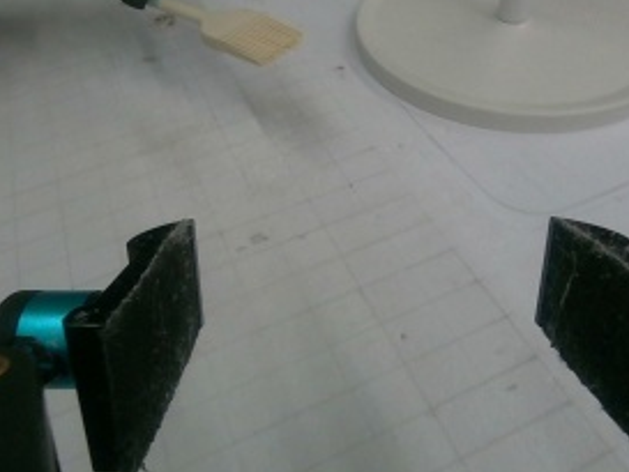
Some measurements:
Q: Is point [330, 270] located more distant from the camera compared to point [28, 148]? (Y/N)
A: N.
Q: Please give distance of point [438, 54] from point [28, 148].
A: 25.7 centimetres.
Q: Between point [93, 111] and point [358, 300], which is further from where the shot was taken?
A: Point [93, 111].
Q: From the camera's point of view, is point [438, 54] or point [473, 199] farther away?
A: Point [438, 54].
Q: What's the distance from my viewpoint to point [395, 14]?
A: 34.3 centimetres.
